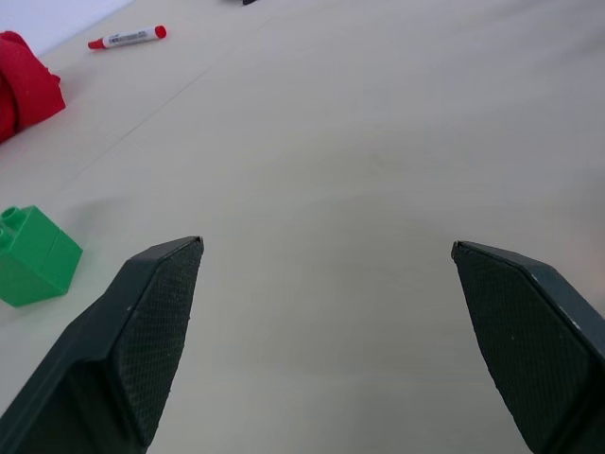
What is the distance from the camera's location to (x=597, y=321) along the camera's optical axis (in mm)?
62

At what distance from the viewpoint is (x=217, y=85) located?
357 mm

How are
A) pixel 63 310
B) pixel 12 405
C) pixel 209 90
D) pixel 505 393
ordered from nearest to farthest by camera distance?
pixel 12 405, pixel 505 393, pixel 63 310, pixel 209 90

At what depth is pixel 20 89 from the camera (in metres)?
0.357

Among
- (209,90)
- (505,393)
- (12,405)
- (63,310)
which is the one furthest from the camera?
(209,90)

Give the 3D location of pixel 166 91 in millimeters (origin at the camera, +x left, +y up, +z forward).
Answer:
(142, 144, 386)

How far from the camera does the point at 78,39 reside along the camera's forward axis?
594 mm

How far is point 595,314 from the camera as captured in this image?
0.208 ft

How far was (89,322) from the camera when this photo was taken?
0.061m

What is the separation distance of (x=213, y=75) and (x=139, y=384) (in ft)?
1.216

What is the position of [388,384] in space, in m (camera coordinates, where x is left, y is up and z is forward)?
(-0.022, -0.040, 0.094)

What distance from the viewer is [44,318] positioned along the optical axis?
0.640 feet

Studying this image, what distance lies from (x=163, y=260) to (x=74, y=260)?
7.11 inches

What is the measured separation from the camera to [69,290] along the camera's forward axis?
0.677 feet

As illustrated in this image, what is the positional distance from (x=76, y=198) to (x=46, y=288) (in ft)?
0.354

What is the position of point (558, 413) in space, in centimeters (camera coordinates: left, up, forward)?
(-4.3, -3.1, 6.2)

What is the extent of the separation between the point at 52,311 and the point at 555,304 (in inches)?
8.83

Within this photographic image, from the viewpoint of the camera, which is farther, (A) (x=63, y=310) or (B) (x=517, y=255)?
(A) (x=63, y=310)

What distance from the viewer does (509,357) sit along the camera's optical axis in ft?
0.246

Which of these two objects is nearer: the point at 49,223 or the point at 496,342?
the point at 496,342

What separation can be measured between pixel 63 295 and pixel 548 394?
22.5 cm
